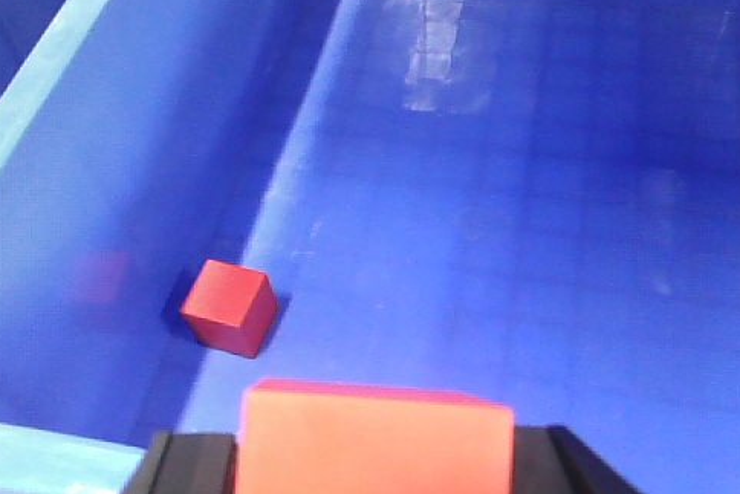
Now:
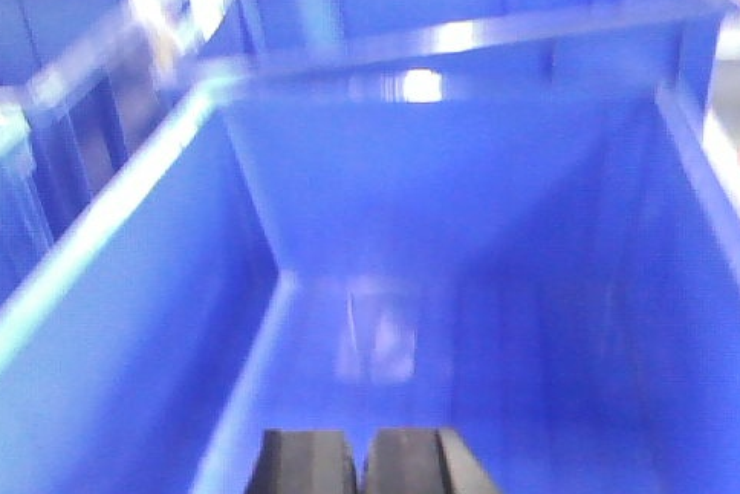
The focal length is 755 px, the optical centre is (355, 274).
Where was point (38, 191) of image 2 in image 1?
out of view
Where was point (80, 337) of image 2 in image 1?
[131, 56]
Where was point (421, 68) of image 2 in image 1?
out of view
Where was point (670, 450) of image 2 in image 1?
out of view
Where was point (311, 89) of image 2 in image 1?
out of view
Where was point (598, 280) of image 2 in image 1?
[715, 3]
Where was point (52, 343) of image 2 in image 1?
[102, 63]
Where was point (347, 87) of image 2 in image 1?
out of view
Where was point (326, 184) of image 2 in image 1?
out of view
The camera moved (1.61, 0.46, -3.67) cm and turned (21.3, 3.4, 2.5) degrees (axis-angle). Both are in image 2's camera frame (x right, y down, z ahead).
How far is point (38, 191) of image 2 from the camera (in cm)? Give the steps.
Same point in image 1: out of view, so can't triangulate
Depth by eye ~ 59.2 cm
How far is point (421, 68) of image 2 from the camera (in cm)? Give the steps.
Same point in image 1: out of view, so can't triangulate
Depth by eye ~ 61.2 cm
